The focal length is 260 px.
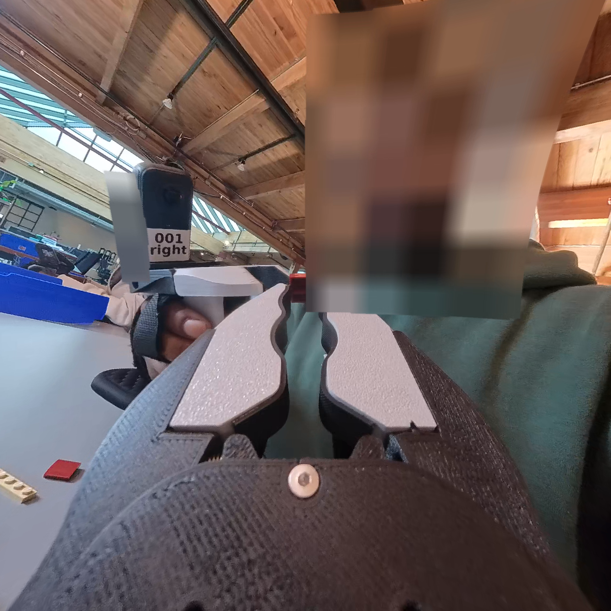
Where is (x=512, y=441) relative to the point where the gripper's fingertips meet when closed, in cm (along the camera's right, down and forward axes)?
(16.0, 11.3, 5.3)

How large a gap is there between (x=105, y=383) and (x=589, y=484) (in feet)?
1.586

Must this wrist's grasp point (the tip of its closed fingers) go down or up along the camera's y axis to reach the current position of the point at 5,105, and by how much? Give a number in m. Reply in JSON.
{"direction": "up", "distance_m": 3.461}

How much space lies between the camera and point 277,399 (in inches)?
2.78

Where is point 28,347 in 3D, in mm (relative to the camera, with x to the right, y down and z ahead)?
(-429, 65, 397)

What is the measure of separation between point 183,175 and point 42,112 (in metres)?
7.124

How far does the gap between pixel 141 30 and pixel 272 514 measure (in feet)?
14.675

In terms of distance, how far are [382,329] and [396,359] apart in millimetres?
15

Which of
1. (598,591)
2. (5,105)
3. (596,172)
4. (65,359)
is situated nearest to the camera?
(598,591)

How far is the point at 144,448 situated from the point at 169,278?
4.47 inches

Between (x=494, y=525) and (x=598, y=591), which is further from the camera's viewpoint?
(x=598, y=591)

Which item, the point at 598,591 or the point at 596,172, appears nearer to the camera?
the point at 598,591

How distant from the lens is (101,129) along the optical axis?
4.039 m

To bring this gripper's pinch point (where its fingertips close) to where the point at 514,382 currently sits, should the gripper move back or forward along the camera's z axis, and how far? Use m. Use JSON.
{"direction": "forward", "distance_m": 0.070}

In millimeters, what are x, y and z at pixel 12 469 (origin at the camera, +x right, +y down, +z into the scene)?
(-211, 118, 185)

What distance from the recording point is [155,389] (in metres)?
0.072

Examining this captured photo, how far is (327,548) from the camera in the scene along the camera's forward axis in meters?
0.042

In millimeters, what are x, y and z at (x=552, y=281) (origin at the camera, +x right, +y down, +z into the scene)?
(234, -23, 242)

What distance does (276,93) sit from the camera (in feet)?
8.348

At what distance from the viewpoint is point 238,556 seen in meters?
0.041

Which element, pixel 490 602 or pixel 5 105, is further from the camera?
pixel 5 105

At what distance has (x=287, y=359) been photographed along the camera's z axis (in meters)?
0.349

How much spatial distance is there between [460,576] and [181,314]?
6.23 inches

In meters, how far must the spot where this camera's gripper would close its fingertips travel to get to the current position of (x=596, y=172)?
3.810

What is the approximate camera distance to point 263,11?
2231 millimetres

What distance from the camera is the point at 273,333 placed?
3.69 inches

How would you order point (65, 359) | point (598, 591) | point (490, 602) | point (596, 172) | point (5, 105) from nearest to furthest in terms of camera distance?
point (490, 602), point (598, 591), point (65, 359), point (596, 172), point (5, 105)
